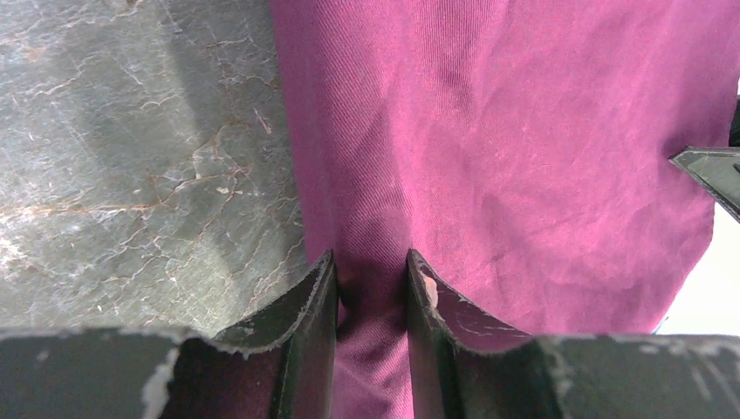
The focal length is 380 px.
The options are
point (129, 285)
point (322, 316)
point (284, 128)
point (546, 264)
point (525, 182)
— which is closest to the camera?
point (322, 316)

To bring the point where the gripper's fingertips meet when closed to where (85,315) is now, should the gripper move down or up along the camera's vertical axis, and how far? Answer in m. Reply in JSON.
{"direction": "down", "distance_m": 0.020}

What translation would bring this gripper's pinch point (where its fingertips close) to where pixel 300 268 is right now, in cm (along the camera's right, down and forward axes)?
(-3.5, 1.0, 3.8)

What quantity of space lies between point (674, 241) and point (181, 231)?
369 mm

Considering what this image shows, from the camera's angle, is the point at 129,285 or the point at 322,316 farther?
the point at 129,285

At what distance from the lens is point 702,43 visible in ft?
0.92

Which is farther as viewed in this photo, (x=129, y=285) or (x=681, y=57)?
(x=681, y=57)

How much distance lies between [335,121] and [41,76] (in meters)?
0.09

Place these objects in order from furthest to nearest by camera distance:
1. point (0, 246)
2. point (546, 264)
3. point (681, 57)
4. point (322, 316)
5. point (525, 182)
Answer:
point (681, 57) → point (546, 264) → point (525, 182) → point (0, 246) → point (322, 316)

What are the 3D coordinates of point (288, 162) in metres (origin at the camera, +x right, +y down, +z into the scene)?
(-0.040, -0.022, 0.170)

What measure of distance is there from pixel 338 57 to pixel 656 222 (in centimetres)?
30.0

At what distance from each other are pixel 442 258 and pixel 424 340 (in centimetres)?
12.0

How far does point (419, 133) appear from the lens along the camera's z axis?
168mm

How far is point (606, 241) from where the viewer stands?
27.4 cm

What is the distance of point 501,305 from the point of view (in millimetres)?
227

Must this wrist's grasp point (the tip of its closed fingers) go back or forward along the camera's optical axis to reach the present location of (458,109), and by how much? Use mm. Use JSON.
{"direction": "forward", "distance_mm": 33}

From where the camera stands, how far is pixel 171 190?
0.14 m

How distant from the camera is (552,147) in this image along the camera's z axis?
0.732 ft

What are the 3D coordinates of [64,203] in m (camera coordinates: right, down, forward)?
(-0.105, -0.002, 0.125)

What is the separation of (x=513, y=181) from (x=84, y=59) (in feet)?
0.66

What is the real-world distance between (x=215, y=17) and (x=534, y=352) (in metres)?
0.15

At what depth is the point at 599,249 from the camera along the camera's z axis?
0.891ft

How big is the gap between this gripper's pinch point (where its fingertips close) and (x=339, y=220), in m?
0.03

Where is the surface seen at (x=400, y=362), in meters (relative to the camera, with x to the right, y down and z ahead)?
(0.009, 0.059, 0.145)

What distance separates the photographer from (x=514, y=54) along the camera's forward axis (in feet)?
0.62

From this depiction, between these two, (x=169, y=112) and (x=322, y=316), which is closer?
(x=322, y=316)

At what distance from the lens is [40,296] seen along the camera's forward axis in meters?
0.13
